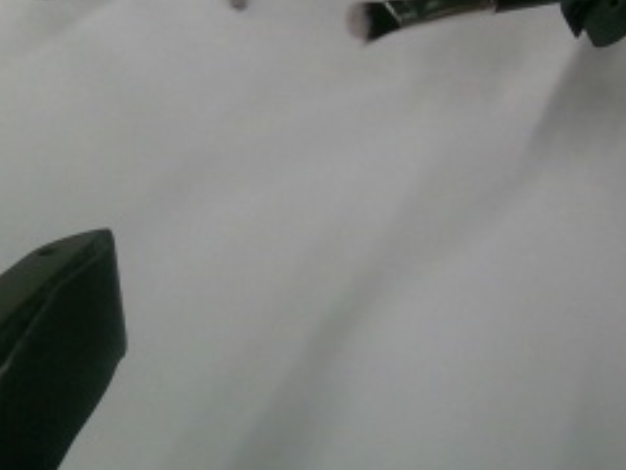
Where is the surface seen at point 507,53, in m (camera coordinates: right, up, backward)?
(0.098, 0.091, -0.280)

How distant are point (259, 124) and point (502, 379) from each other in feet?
0.449

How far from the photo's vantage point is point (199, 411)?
173 mm

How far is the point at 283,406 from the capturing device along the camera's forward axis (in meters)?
0.176

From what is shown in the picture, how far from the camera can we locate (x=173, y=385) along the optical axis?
6.96 inches

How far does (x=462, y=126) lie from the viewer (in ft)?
0.817

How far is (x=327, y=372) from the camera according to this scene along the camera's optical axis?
18.3 centimetres

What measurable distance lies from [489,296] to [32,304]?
0.166 m

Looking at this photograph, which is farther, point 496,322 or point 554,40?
point 554,40

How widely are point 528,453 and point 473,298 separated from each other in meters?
0.053

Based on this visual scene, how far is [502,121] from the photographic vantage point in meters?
0.253

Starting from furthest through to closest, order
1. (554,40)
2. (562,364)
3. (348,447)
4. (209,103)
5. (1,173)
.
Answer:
(554,40) → (209,103) → (1,173) → (562,364) → (348,447)

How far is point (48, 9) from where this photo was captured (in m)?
0.265

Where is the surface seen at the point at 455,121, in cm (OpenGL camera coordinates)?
(6.4, 5.1, -25.0)

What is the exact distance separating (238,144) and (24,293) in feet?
0.544

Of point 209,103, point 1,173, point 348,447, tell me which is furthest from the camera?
point 209,103

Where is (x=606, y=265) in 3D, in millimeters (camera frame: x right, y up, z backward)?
(113, -11, -215)

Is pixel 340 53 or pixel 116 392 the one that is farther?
pixel 340 53

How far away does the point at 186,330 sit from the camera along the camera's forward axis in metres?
0.187

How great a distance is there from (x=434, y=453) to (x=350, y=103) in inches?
5.84

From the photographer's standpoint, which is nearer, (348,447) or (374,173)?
(348,447)

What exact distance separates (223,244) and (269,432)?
68 mm

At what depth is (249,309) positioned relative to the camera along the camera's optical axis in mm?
193
